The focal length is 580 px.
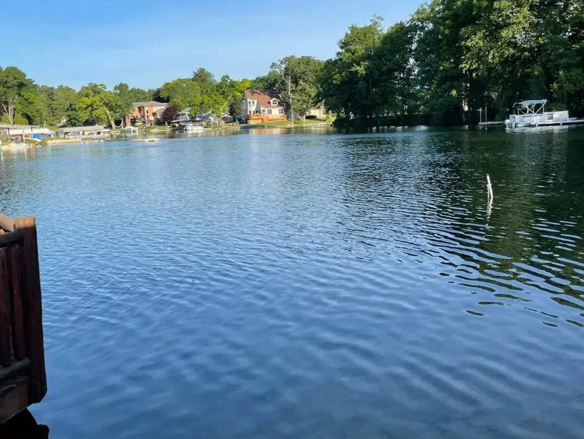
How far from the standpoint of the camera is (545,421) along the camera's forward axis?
6534 millimetres

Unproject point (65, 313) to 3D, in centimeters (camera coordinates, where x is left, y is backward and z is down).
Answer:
(437, -1096, 181)

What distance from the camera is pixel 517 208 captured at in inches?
800

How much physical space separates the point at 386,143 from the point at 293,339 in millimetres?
50370

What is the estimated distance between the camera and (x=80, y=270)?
1414 centimetres

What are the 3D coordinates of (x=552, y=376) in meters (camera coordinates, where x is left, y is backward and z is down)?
(-3.40, -7.65, 2.05)

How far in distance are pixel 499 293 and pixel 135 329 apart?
6834 millimetres

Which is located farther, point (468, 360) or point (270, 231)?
point (270, 231)

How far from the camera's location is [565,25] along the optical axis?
218ft

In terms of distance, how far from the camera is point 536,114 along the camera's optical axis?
6416 cm

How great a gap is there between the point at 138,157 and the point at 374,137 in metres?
27.7

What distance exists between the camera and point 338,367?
816 cm

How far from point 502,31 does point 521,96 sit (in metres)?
12.9

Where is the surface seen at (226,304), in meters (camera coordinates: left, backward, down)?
(1.27, -11.17, 1.64)

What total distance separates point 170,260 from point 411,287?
6.34m

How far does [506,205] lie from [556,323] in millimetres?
12258

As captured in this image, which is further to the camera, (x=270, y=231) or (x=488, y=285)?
(x=270, y=231)

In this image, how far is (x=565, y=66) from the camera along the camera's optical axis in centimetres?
6415

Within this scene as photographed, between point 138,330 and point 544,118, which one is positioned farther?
point 544,118

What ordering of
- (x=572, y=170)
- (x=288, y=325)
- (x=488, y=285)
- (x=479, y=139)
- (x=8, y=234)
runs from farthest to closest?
1. (x=479, y=139)
2. (x=572, y=170)
3. (x=488, y=285)
4. (x=288, y=325)
5. (x=8, y=234)

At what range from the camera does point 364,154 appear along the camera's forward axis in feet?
153

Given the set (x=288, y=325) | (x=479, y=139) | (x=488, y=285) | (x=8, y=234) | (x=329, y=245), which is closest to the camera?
(x=8, y=234)

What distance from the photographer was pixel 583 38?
2612 inches
